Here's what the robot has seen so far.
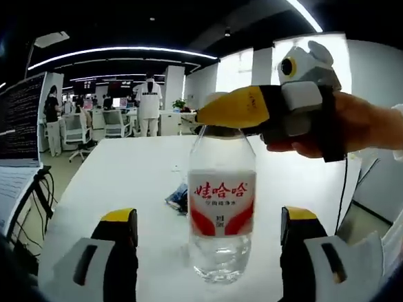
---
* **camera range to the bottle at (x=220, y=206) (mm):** 92
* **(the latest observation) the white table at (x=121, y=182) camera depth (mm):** 470
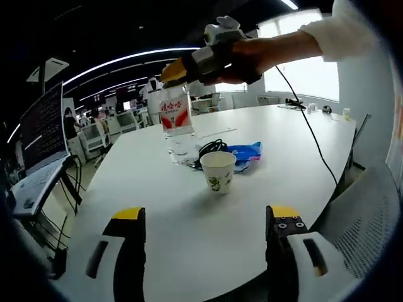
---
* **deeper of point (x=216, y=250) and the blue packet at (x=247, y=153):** blue packet at (x=247, y=153)
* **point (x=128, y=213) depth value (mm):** 86
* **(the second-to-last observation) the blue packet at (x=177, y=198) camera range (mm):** 400
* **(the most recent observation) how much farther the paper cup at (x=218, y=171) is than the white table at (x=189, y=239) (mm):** 60
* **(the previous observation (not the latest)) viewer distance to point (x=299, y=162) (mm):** 781
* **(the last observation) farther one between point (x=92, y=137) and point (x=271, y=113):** point (x=92, y=137)
